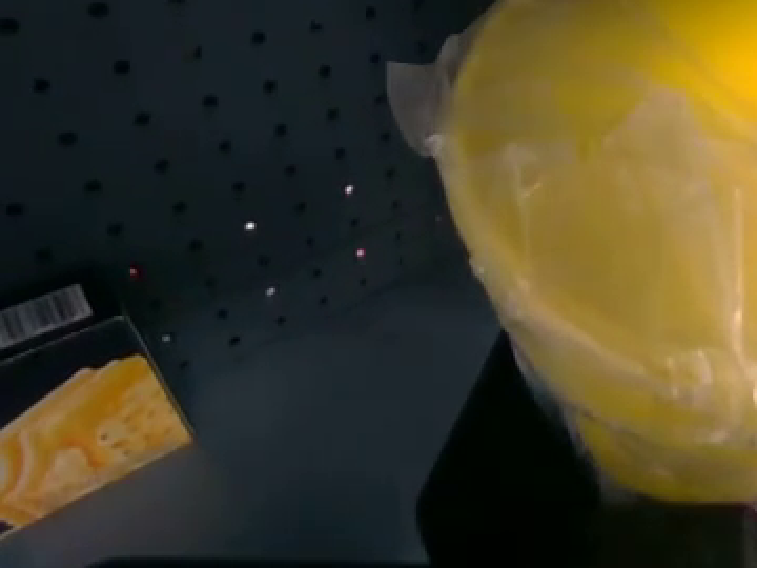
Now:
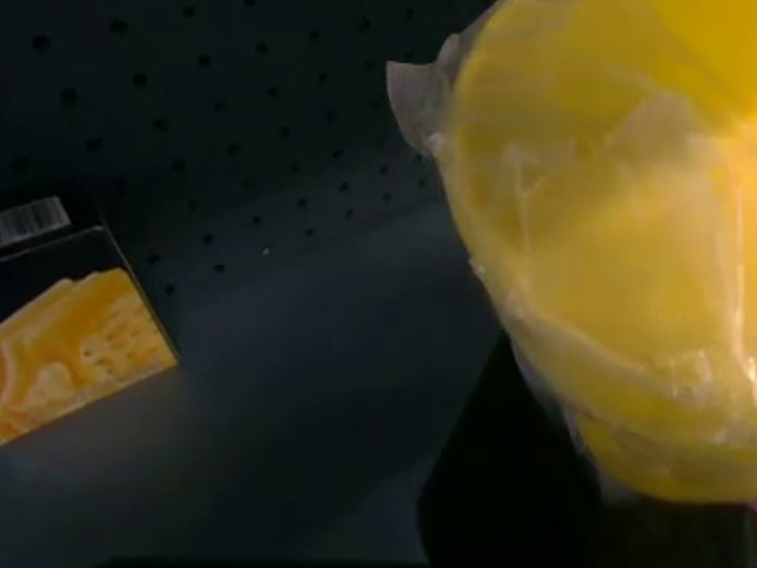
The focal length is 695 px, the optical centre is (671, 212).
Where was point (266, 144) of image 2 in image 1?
[282, 220]
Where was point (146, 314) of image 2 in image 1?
[162, 395]
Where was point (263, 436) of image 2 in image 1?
[278, 515]
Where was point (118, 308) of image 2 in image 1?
[136, 392]
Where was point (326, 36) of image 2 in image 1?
[344, 115]
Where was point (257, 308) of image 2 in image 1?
[271, 380]
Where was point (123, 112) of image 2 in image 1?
[144, 199]
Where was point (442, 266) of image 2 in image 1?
[455, 332]
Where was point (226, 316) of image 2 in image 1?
[240, 389]
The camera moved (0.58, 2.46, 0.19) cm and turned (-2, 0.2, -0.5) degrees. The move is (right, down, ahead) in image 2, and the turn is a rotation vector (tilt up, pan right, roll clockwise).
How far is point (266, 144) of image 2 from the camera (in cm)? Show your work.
Match in image 1: (282, 220)
Lens distortion: small
Without the rotation = (282, 220) rotated by (2, -0.2, 0.5) degrees = (279, 192)
Parallax in y = 192 − 144 = 48 px
Pixels from centre = 192 − 212 = -20 px
Depth = (focal length × move down − pixels from centre × move ahead) / parallax = (695 × 2.46 − (-20) × 0.19) / 48 = (1709.7 − (-3.8)) / 48 = 1713.5 / 48 = 35.7 cm
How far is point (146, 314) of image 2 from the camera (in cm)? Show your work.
Match in image 1: (162, 395)
Lens distortion: too large to triangulate
Depth ≈ 31.6 cm
